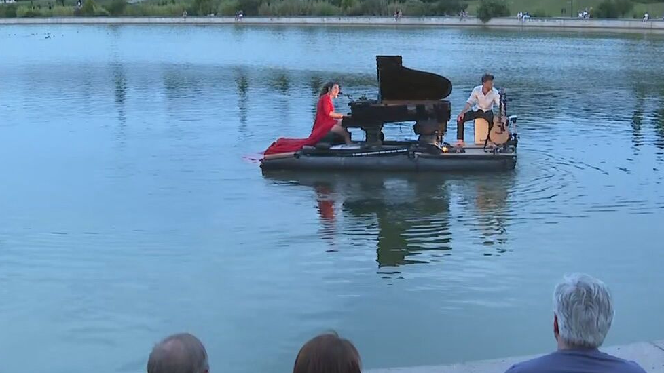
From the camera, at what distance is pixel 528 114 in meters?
23.3

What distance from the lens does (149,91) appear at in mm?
29196

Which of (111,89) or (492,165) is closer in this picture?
(492,165)

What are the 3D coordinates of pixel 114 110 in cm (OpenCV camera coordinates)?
(-520, -183, 2451)

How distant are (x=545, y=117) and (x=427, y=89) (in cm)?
745

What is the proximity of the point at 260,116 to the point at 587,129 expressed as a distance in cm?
751

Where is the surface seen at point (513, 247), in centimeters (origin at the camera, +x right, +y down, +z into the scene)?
(212, 71, 1156)

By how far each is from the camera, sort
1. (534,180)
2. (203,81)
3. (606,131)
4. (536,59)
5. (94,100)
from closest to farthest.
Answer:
(534,180)
(606,131)
(94,100)
(203,81)
(536,59)

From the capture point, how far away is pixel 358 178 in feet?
50.9

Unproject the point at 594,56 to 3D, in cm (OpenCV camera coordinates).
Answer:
(1139, -565, 4256)

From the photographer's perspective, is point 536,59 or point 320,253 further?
point 536,59

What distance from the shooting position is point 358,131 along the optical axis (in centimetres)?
2041

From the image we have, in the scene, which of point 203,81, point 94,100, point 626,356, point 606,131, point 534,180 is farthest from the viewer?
point 203,81

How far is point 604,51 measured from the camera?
149 ft

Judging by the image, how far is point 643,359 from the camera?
665cm

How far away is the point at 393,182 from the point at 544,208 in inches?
106

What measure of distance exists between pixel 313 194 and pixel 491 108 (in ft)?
12.7

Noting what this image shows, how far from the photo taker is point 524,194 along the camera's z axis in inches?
562

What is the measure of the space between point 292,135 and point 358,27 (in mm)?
55679

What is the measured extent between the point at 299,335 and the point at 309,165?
7.13 metres

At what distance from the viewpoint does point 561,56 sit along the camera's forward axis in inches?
1681

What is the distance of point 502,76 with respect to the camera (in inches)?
1334

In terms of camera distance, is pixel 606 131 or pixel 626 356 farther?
pixel 606 131
